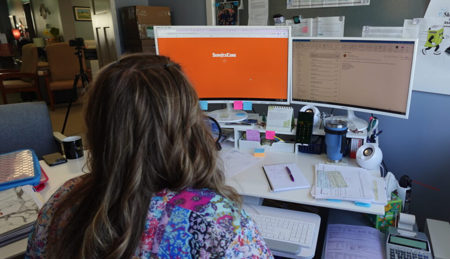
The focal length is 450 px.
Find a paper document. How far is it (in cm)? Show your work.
Position in the image: (350, 180)
Endpoints: (315, 180), (371, 187)
Size in the image = √((371 − 315)² + (187 − 180)²) = 56 px
Actual size ≈ 20.3 cm
Depth = focal length × actual size ÷ size in the image = 450 × 20.3 ÷ 56 = 163.1 cm
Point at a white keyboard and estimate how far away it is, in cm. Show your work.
Position in the image: (285, 229)
Endpoints: (247, 213), (313, 236)
Size in the image = √((313 − 247)² + (236 − 213)²) = 70 px
Actual size ≈ 24.3 cm
Depth = focal length × actual size ÷ size in the image = 450 × 24.3 ÷ 70 = 156.2 cm
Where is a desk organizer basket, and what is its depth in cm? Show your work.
Position in the image: (266, 147)
Endpoints: (239, 144), (293, 148)
Size in the image = √((293 − 239)² + (148 − 144)²) = 54 px
Actual size ≈ 24.0 cm
Depth = focal length × actual size ÷ size in the image = 450 × 24.0 ÷ 54 = 200.0 cm
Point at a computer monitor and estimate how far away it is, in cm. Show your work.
Position in the image: (231, 62)
Endpoints: (155, 43), (289, 78)
Size in the image = √((289 − 155)² + (78 − 43)²) = 138 px
Actual size ≈ 61.5 cm
Depth = focal length × actual size ÷ size in the image = 450 × 61.5 ÷ 138 = 200.5 cm
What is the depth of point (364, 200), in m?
1.571
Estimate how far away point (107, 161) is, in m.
1.125
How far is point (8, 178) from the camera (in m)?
1.666
